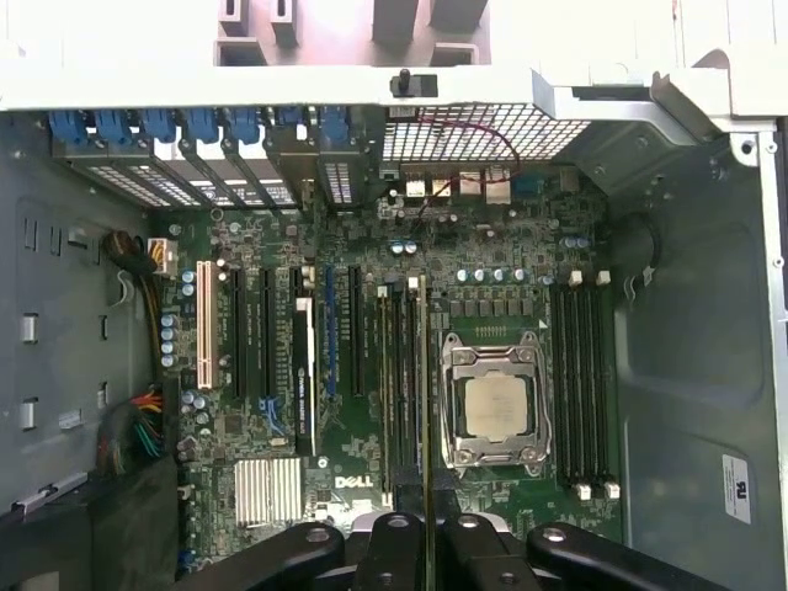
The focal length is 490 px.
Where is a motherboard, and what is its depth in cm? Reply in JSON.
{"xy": [315, 320], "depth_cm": 27.3}
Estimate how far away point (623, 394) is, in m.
0.344
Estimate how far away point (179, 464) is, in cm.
33.1
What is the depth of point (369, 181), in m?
0.340
